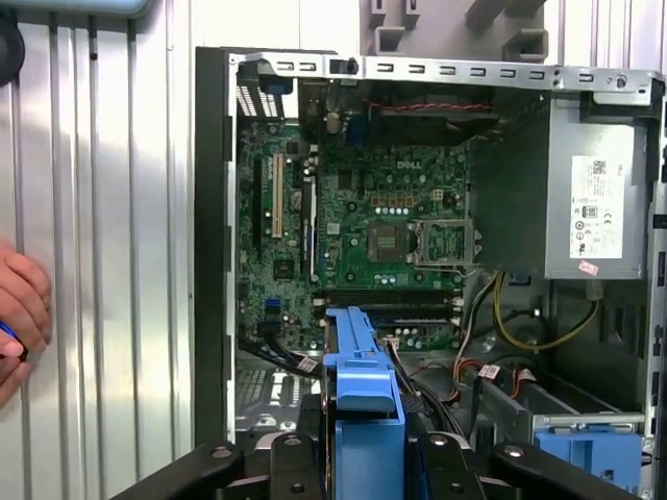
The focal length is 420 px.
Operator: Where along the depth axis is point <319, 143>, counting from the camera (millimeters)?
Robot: It's about 437 millimeters away.
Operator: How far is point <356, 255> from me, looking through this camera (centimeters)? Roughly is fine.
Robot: About 45 centimeters.
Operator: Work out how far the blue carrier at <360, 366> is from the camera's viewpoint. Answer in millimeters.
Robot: Somewhere near 146 millimeters.
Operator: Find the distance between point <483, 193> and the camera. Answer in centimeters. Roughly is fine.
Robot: About 43 centimeters.
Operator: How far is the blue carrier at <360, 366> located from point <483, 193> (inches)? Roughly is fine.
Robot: About 13 inches apart.
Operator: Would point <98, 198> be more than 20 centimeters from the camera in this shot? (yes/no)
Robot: Yes.
